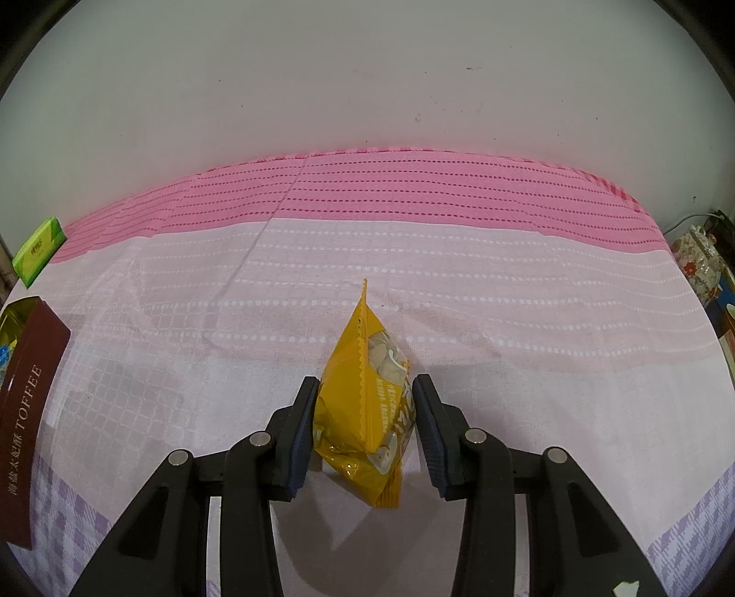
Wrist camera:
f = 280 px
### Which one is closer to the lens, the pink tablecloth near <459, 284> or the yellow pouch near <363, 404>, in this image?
The yellow pouch.

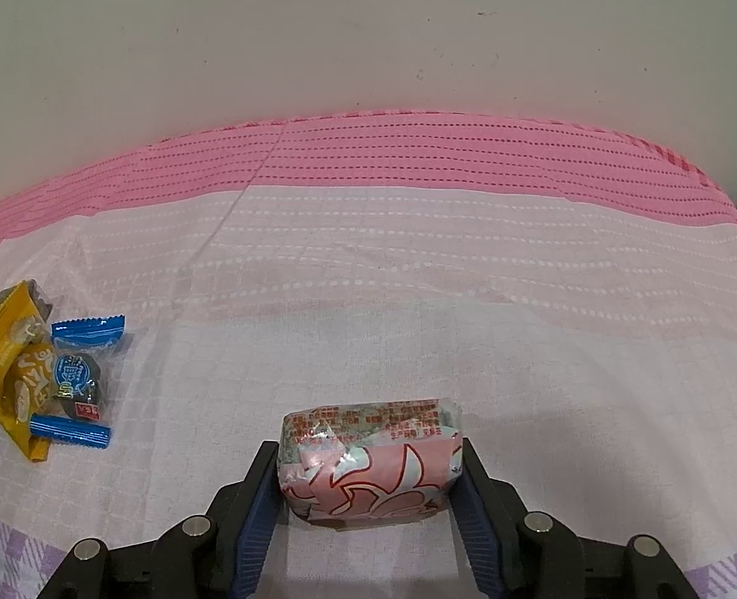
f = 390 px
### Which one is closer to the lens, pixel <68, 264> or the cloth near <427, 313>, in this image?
The cloth near <427, 313>.

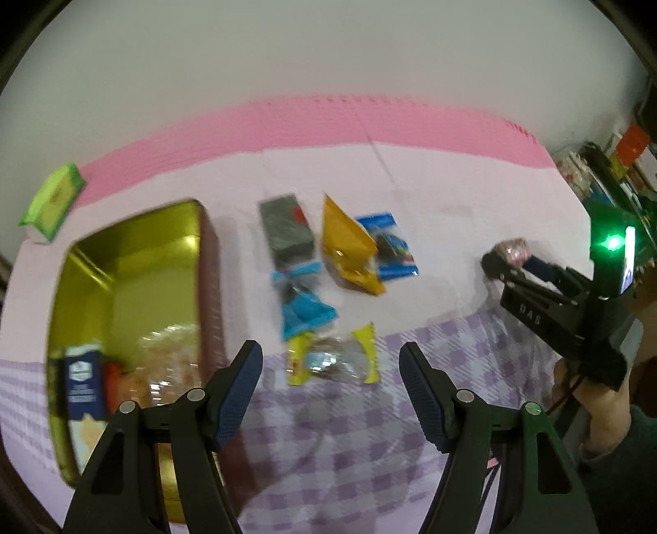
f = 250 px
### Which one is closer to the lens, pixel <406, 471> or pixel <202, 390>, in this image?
Pixel <202, 390>.

